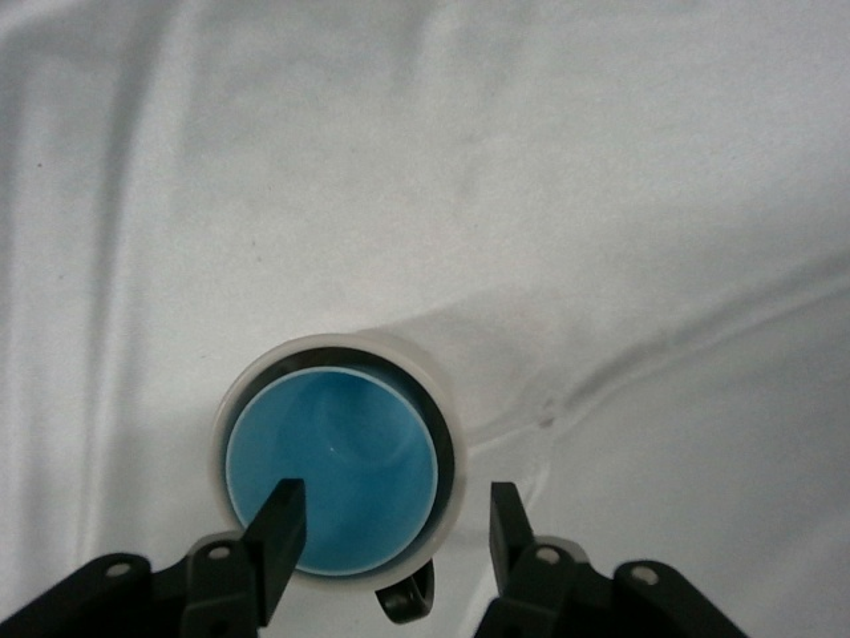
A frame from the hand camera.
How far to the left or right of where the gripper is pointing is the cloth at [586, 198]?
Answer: 89 mm to the right
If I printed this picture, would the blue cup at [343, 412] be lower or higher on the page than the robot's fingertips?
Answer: higher
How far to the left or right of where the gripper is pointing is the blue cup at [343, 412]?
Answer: 34 mm to the left
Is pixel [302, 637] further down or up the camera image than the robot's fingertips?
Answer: down
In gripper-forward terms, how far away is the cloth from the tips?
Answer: 105 mm
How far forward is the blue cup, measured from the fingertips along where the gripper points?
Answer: 100 mm
